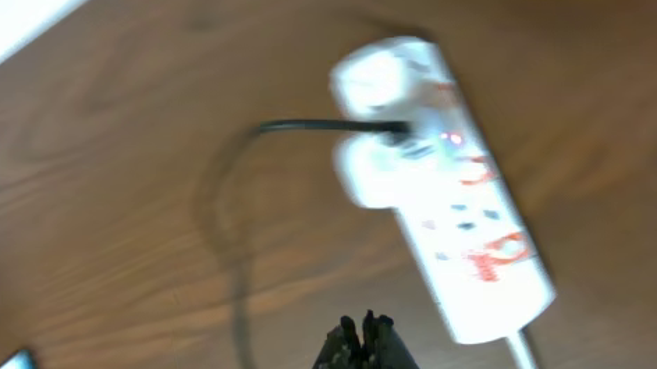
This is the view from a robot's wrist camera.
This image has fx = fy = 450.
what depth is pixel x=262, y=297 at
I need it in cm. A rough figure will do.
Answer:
I'd say 36 cm.
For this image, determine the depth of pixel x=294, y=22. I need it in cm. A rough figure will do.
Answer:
Looks like 37 cm.
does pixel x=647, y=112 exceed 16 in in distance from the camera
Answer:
no
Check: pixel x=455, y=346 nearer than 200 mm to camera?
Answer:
no
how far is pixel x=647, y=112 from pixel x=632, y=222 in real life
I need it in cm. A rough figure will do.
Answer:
About 7 cm apart.
